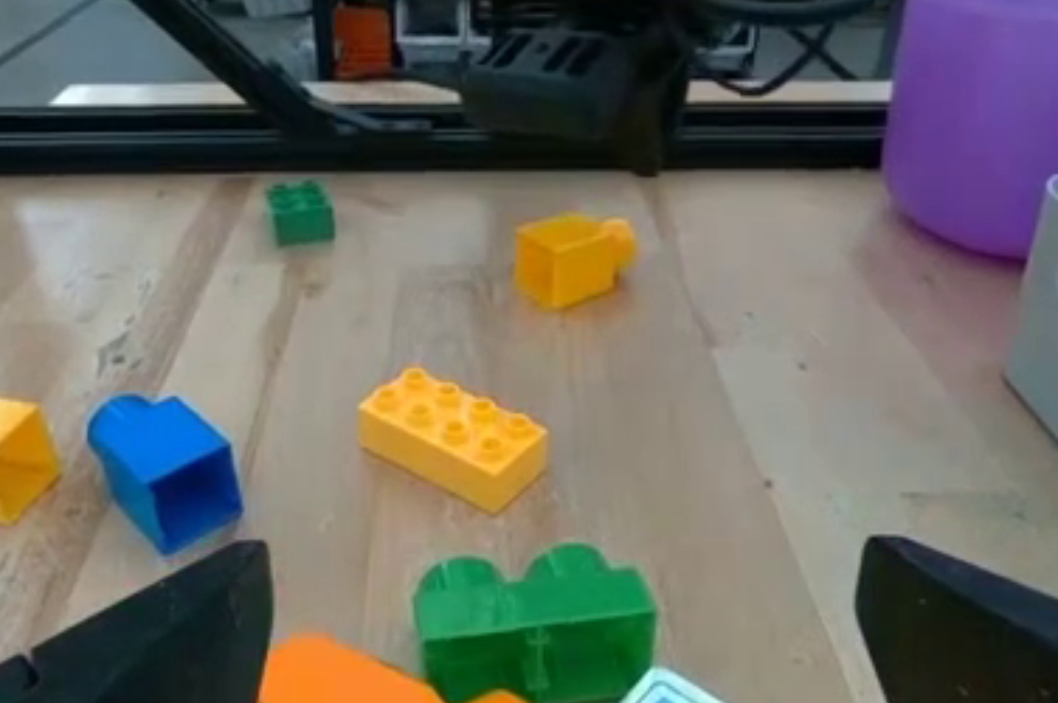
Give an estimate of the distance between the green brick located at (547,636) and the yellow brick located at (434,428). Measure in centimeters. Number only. 10
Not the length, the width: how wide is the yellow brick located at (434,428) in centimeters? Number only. 3
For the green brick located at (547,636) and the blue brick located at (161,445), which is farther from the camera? blue brick
